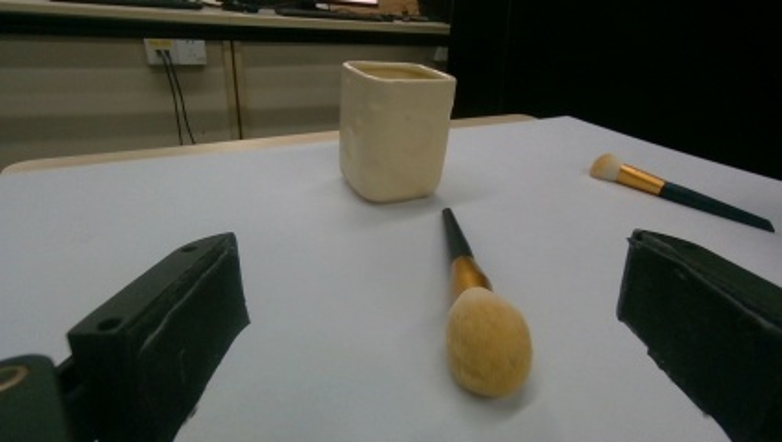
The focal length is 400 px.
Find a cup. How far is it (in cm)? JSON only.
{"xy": [397, 129], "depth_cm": 32.1}
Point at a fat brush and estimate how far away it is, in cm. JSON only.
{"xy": [478, 319], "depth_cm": 18.5}
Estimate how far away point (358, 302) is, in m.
0.242
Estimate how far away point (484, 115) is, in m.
1.596
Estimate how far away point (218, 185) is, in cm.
36.4
